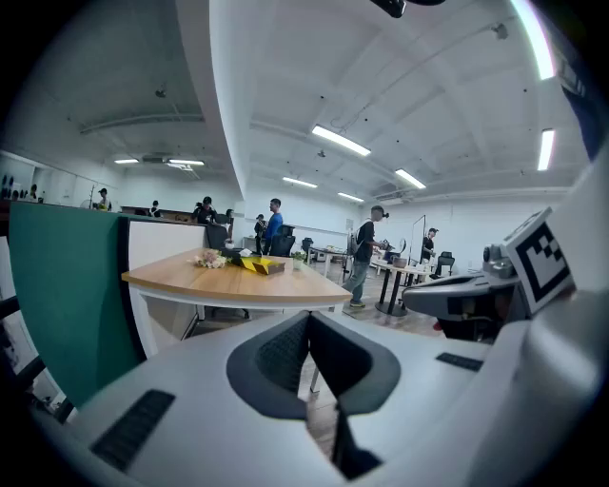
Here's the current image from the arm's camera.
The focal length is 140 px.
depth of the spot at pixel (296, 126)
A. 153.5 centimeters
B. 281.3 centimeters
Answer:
B
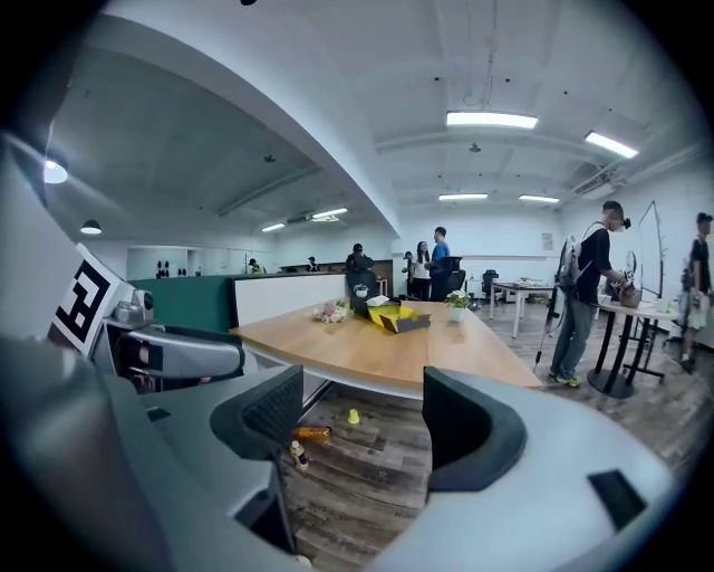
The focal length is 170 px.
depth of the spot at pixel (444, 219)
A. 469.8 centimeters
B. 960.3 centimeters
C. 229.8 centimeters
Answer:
A
